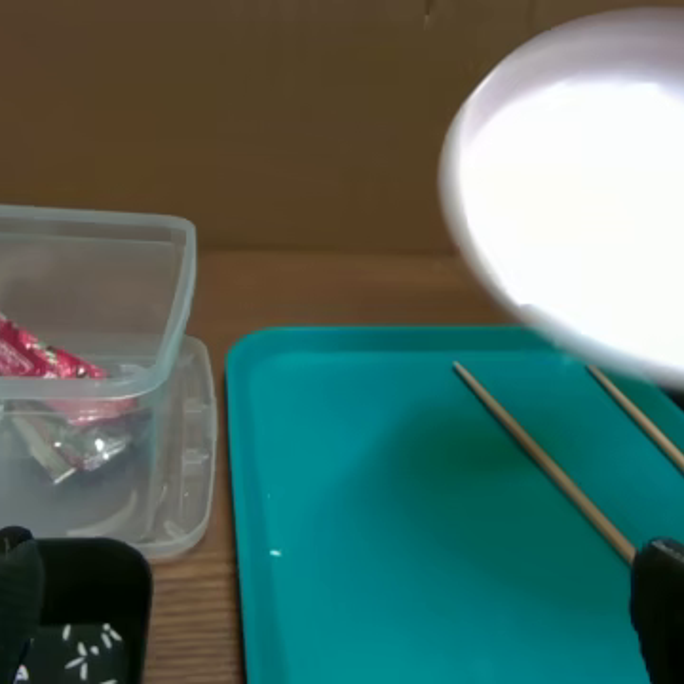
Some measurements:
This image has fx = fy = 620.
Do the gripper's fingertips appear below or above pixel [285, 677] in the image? above
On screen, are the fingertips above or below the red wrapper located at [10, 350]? below
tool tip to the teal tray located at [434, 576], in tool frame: 45mm to the right, then 157mm down, then 145mm forward
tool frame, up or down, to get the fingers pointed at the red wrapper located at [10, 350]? down
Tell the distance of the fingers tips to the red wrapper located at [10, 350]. 340mm
